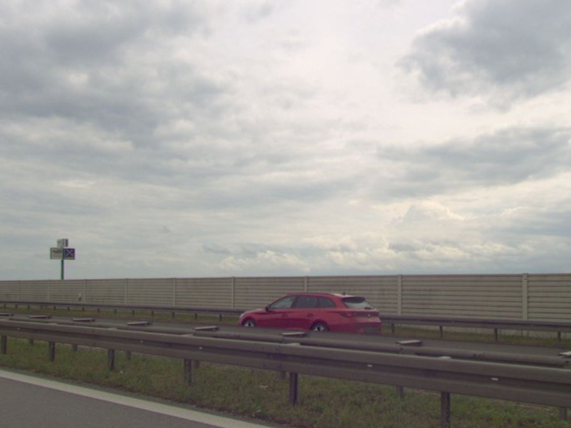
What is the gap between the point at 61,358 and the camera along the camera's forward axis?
1181cm

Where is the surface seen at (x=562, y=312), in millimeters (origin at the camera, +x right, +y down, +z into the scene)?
(8792, 3041, 19387)

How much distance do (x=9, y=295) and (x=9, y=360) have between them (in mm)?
41359

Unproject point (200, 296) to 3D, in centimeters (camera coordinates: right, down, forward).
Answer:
(-442, 425, 3261)

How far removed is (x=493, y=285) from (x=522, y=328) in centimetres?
286

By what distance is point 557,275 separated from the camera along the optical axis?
1961 cm

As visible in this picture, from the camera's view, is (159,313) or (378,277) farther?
(159,313)

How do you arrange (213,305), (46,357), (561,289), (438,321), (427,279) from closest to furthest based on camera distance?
(46,357), (438,321), (561,289), (427,279), (213,305)

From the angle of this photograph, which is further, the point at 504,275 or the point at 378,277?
the point at 378,277

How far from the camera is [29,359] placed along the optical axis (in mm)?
11667

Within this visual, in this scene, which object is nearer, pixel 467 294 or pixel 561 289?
pixel 561 289

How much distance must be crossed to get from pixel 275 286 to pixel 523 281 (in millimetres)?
11863

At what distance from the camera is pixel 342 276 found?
2651 cm

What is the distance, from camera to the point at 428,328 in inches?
563

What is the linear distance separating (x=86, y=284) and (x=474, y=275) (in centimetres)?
2780

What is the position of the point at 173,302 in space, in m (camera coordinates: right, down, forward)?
(-6.11, 4.78, 34.23)

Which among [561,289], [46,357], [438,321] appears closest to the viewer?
[46,357]

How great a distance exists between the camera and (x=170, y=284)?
3465cm

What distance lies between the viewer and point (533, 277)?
20167mm

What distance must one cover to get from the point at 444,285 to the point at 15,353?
1479cm

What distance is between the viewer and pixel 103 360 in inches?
464

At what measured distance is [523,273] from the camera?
66.6ft

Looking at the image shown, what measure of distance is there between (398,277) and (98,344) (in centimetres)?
1607
